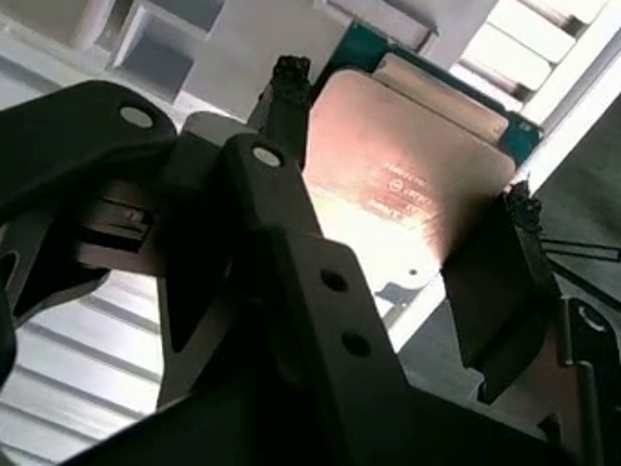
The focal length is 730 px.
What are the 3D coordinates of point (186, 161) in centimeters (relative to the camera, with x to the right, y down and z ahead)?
(-1.8, -1.1, 10.9)

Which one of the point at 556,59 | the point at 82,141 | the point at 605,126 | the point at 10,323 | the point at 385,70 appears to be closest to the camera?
the point at 10,323

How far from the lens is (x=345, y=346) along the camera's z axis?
77 millimetres

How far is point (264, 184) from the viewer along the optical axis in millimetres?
101

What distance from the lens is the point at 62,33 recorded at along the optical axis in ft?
0.65

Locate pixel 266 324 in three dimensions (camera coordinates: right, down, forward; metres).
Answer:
(-0.005, 0.010, 0.083)

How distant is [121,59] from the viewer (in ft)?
1.02

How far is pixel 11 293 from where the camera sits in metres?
0.09

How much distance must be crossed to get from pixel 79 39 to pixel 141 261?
11.6 cm

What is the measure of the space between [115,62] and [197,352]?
23.9 cm

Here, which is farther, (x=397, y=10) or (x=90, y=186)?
(x=397, y=10)

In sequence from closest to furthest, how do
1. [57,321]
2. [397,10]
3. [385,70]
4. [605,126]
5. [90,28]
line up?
[385,70]
[90,28]
[397,10]
[57,321]
[605,126]

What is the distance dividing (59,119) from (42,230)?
1.5 centimetres

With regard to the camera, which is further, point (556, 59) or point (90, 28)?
point (556, 59)

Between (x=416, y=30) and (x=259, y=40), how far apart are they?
7.4cm

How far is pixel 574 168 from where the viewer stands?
133.6 centimetres

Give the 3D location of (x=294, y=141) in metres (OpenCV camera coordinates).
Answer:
(-0.003, -0.015, 0.122)

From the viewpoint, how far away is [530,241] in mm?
137

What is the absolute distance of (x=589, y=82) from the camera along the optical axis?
35.1cm

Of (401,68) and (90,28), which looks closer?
(401,68)

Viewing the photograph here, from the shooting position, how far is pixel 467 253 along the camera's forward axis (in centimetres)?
15.0

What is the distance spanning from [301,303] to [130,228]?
0.119 feet

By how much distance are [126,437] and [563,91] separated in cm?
33.3
